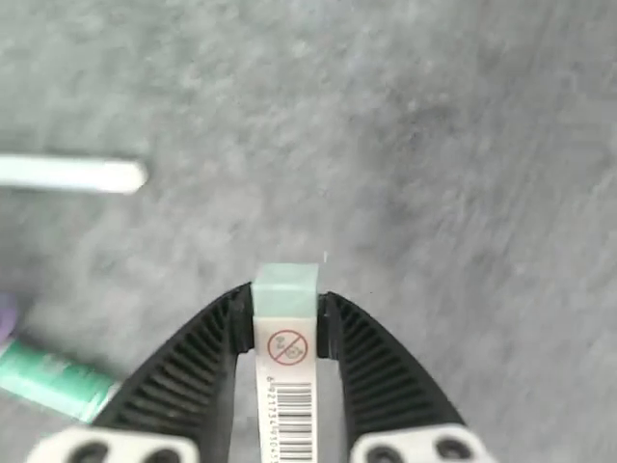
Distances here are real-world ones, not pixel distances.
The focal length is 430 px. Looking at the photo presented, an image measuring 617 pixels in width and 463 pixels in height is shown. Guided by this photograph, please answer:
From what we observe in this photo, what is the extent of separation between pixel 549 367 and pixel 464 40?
16.1 cm

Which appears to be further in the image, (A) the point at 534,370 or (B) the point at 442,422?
(A) the point at 534,370

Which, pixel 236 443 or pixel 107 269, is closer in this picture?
pixel 107 269

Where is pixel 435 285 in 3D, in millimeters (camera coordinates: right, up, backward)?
(55, -25, -205)

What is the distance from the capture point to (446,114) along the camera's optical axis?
18.5 cm

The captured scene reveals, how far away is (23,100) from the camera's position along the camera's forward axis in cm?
17.5

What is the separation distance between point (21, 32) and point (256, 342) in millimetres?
155

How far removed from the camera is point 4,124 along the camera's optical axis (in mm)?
177

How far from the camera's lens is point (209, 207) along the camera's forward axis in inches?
7.50

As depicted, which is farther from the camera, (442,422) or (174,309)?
(174,309)

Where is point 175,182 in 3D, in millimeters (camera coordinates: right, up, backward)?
(-61, 21, -187)

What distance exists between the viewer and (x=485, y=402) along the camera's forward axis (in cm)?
22.1

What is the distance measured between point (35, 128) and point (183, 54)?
68mm

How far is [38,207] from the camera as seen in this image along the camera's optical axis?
18.6cm

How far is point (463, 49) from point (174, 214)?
0.460ft

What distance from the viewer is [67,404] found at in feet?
0.625

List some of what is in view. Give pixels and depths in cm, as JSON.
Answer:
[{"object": "white stick", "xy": [286, 370], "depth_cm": 12.2}]

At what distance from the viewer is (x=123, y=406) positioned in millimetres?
81
